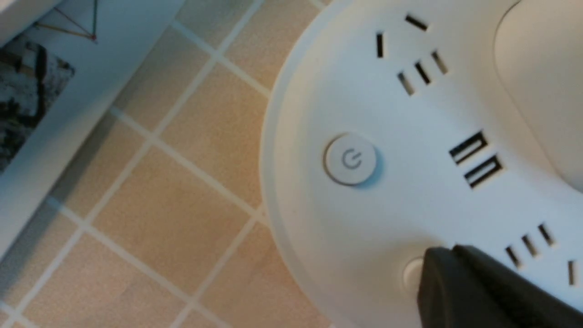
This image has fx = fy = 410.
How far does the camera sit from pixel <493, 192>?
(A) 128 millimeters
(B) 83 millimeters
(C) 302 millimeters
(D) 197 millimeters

(A) 128 millimeters

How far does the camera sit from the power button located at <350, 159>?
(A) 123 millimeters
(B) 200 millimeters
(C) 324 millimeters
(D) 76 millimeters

(A) 123 millimeters

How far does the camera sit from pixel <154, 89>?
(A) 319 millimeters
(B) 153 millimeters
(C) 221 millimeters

(B) 153 millimeters

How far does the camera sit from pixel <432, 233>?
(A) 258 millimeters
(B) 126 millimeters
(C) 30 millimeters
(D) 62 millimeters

(B) 126 millimeters

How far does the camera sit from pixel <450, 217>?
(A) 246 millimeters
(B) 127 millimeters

(B) 127 millimeters

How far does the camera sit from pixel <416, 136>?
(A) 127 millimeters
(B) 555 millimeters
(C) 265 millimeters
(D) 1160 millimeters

(A) 127 millimeters

